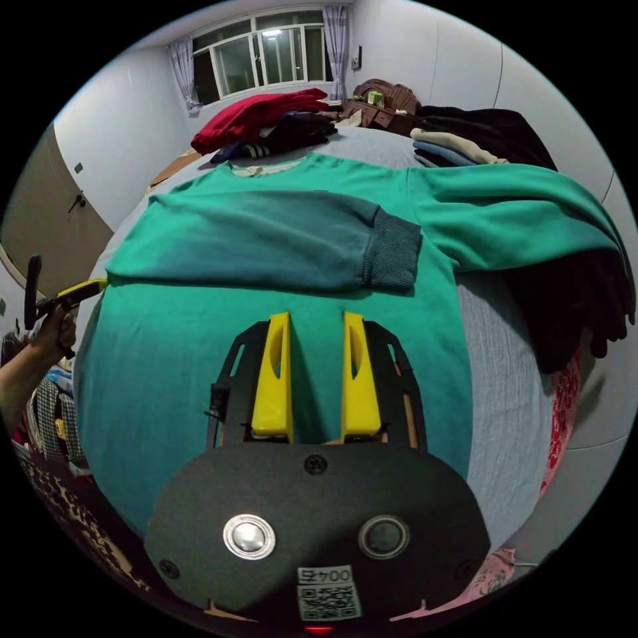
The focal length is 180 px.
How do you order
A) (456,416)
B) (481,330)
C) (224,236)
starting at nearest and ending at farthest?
(456,416), (481,330), (224,236)

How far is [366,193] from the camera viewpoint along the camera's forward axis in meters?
0.25

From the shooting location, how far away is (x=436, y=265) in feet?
0.59

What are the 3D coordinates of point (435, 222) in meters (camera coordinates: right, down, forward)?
(0.147, -0.126, 0.187)

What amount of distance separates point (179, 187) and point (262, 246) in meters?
0.39

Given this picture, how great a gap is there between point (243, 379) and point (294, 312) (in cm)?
10.6

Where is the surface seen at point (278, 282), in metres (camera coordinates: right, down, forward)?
(-0.042, -0.041, 0.184)

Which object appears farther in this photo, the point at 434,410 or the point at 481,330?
the point at 481,330

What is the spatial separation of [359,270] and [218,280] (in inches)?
6.12

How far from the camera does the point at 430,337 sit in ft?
0.53

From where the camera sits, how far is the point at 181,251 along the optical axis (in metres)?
0.21

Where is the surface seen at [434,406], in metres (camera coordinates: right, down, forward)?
(0.103, 0.074, 0.136)

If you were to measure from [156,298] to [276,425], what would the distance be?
255 millimetres

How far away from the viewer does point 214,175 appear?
31.2cm

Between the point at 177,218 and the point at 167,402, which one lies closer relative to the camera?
the point at 167,402

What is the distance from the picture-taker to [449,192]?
19.6 centimetres

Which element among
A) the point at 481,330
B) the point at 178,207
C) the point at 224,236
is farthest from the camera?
the point at 178,207

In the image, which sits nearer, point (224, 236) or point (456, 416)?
point (456, 416)

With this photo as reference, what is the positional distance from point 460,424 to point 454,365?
5.6cm

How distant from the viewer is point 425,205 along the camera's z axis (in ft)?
0.69

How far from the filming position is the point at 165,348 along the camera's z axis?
0.17 metres

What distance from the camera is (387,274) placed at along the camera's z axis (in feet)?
0.58

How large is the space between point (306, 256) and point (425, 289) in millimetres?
132
